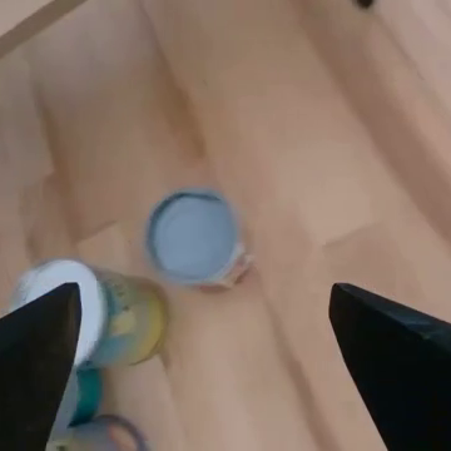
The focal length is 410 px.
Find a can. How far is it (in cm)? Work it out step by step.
Position in the image: (124, 317)
Opposite edges: (75, 367), (101, 269)
Size in pixels = sqrt((101 - 75)**2 + (367 - 269)**2) = 101 px
Physical size ~ 5.7 cm
Depth = focal length * physical size / size in pixels = 410 * 5.7 / 101 = 23.1 cm
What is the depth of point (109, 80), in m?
0.39
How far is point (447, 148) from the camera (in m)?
0.27
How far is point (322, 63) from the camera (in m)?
0.32
